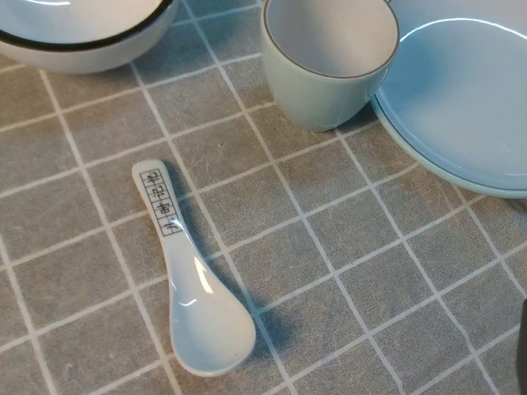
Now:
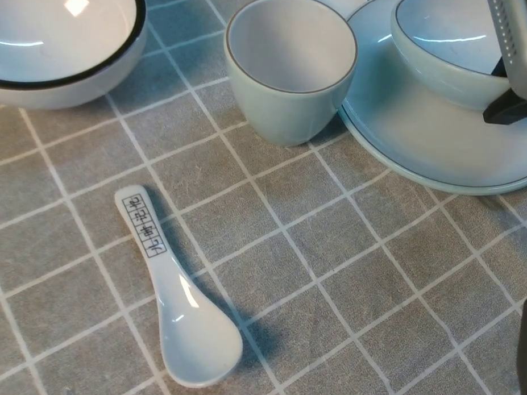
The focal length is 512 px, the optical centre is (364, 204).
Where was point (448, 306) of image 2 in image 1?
[468, 311]
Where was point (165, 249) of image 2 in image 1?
[181, 229]
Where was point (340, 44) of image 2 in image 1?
[380, 28]
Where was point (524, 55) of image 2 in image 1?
moved
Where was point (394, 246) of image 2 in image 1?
[416, 244]
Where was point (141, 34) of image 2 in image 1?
[173, 3]
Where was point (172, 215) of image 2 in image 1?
[190, 194]
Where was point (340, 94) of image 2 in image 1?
[375, 82]
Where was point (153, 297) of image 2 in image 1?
[165, 277]
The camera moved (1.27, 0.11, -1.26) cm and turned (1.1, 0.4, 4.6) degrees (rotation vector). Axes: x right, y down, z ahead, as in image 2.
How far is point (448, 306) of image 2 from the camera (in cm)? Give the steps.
In image 1: (468, 311)
Lens distortion: small
Corrected for the turn = (468, 311) rotated by (-1.1, -0.4, -4.6) degrees = (473, 313)
Shift in x = 473 - 448 = 25 px
Pixels from centre = 473 - 364 = 109 px
Depth = (focal length * move right - pixels from centre * move ahead) / shift = (512 * 1.27 - 109 * (-1.26)) / 25 = (650.24 - (-137.34)) / 25 = 787.58 / 25 = 31.5 cm
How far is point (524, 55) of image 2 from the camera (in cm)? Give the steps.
In image 1: it moved, so can't triangulate
Depth ~ 21.7 cm
